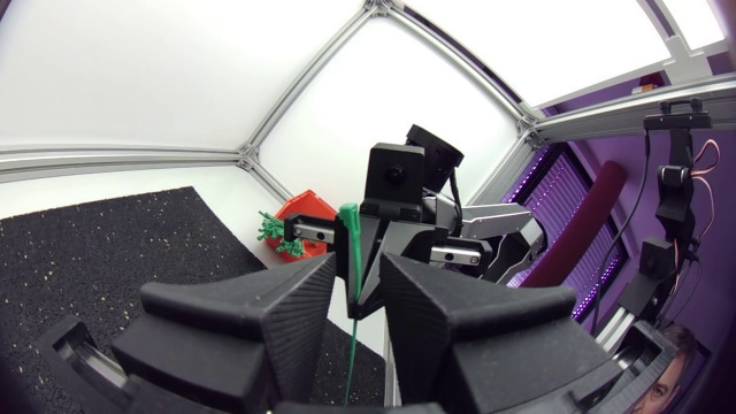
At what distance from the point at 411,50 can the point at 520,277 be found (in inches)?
99.25

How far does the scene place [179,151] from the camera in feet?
1.78

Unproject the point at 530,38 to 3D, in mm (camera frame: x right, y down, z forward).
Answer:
(424, -364, 456)

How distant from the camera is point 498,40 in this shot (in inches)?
22.03

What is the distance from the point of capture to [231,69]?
0.54m

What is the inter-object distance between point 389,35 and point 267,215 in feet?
2.36

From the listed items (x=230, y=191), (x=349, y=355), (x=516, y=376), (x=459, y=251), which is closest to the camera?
(x=516, y=376)

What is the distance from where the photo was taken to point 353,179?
33.87 inches

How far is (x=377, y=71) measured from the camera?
0.82 metres

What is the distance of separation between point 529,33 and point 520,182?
2.35 m

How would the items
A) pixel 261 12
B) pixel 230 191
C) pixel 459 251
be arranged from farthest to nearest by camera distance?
pixel 230 191 → pixel 261 12 → pixel 459 251

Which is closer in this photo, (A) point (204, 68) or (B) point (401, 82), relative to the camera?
(A) point (204, 68)

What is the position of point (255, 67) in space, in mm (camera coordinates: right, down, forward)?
(-271, -323, 611)

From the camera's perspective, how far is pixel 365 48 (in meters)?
0.81

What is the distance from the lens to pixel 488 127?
2.592 ft

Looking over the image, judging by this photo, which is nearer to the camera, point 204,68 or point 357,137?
point 204,68

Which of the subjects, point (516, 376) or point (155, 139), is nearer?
point (516, 376)

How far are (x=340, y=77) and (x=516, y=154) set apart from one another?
655 millimetres

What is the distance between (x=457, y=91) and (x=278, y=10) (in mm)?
606

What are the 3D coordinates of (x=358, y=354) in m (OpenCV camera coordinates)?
(0.002, 0.338, 0.450)

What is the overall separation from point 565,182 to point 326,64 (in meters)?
2.82

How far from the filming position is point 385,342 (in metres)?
0.55

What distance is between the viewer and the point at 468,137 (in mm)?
803
